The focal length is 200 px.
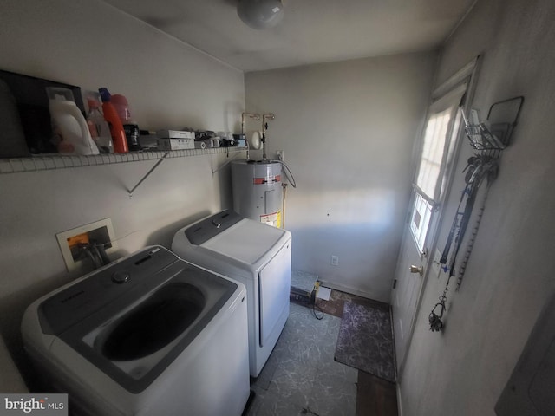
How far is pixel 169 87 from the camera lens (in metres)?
1.57

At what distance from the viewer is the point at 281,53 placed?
178 centimetres

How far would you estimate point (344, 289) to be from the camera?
255cm

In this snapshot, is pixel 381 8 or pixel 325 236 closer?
pixel 381 8

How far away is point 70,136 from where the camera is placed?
0.78 metres

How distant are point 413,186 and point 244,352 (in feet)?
6.42

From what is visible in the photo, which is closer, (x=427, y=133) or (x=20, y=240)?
(x=20, y=240)

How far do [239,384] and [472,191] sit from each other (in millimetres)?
1577

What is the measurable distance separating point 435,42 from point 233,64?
176cm

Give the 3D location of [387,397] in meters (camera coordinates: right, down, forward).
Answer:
(0.83, 1.43, 1.54)

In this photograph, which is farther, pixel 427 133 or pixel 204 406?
pixel 427 133

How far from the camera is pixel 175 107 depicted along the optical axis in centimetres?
164

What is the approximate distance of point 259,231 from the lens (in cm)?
182

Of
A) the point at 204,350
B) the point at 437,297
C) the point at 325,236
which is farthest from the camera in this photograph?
the point at 325,236

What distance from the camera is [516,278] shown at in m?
0.55

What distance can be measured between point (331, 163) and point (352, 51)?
38.5 inches

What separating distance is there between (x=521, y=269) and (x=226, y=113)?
2.36m

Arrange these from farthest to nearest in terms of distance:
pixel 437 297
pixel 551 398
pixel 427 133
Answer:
pixel 427 133
pixel 437 297
pixel 551 398

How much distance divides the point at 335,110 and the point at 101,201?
6.81ft

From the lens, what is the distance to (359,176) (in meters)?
2.15

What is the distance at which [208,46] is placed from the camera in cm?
169

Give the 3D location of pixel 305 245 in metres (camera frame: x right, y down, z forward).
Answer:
(0.36, 0.48, 2.60)

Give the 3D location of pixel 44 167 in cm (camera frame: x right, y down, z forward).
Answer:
(-78, -13, 68)
